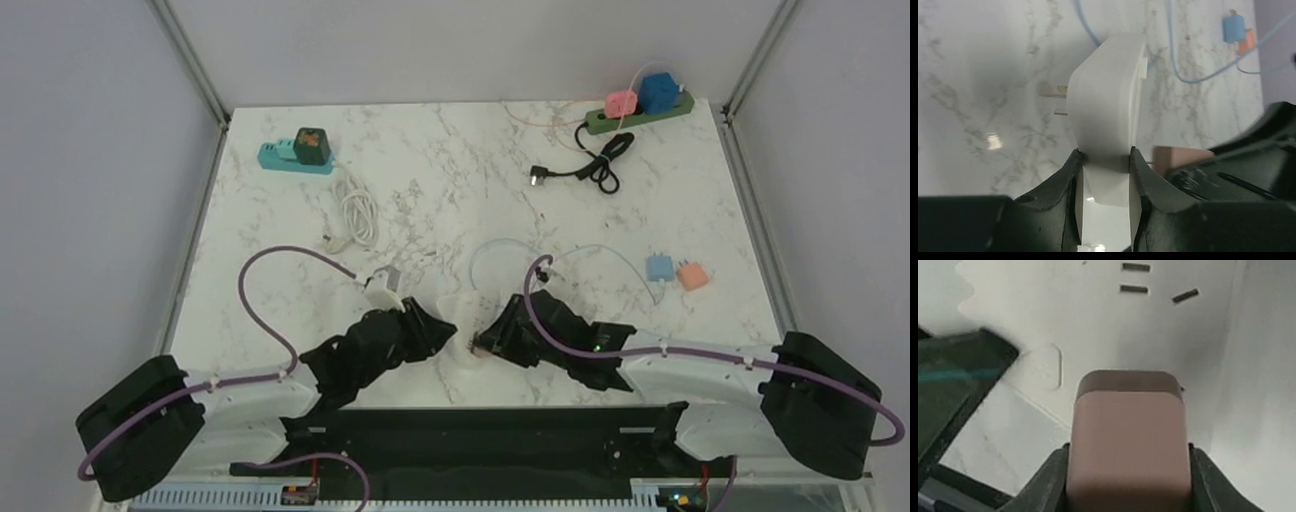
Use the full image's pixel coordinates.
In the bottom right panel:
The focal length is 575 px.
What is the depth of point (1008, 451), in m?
0.313
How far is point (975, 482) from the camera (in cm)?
35.1
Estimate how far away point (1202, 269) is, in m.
0.152
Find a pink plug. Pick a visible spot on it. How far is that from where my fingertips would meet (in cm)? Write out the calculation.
Where the fingertips would meet: pixel (1130, 461), depth ~ 14.9 cm
Pink plug: pixel (1128, 432), depth ~ 12.4 cm
Ahead = object depth - fingertip depth = 12.4 - 14.9 = -2.5 cm
Right of the fingertips ~ 0.0 cm
Down from the fingertips ~ -1.0 cm
Distance = sqrt(ahead**2 + right**2 + down**2) = sqrt((-2.5)**2 + 0.0**2 + (-1.0)**2) = 2.7 cm
